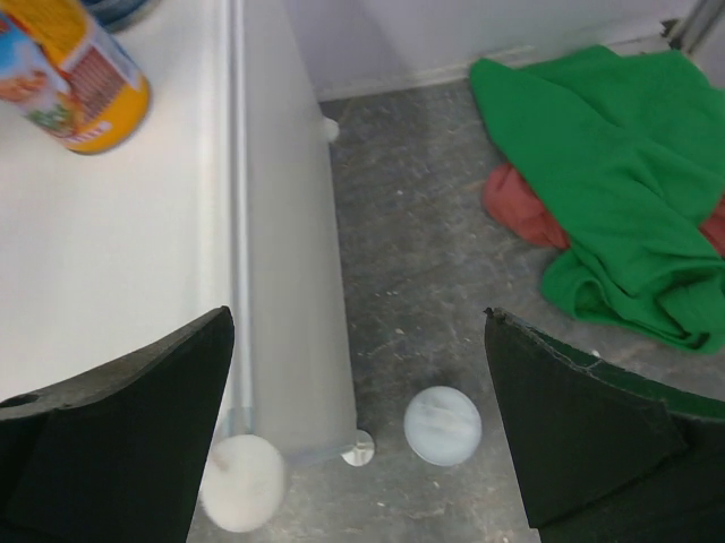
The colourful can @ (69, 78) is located 7.7 inches from the end effector's fingertips.
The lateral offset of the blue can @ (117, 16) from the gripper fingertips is 6.0 inches to the left.
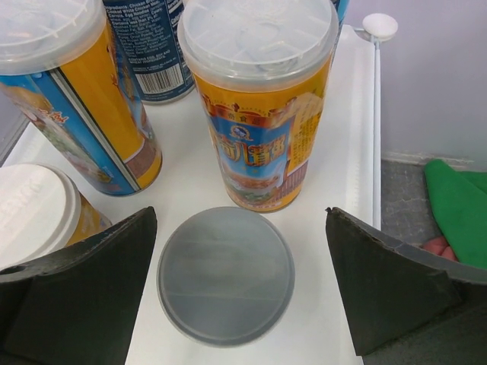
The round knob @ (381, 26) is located 11.0 inches from the end effector's fingertips.
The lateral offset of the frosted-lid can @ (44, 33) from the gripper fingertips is 3.4 inches to the left.
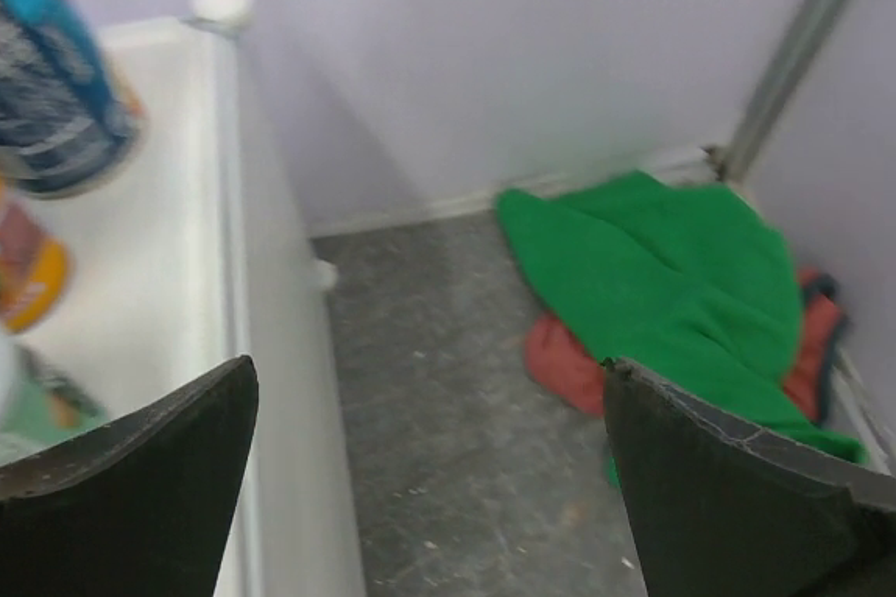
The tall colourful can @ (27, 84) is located 9.4 inches from the end effector's fingertips.
